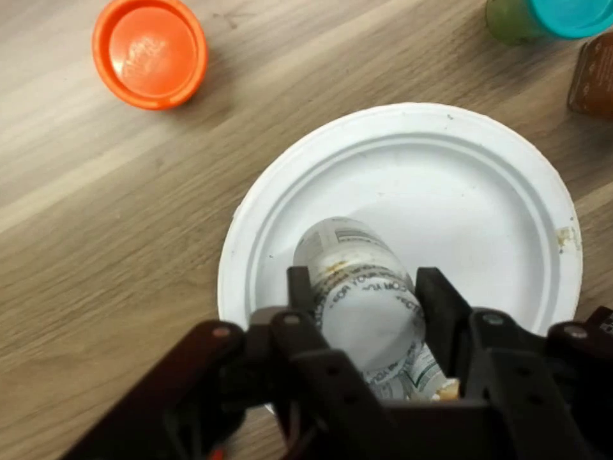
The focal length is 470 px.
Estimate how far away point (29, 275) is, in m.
0.281
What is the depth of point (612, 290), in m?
0.308
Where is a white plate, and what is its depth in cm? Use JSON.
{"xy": [423, 170], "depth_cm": 27.9}
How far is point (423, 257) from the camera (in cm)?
29.3
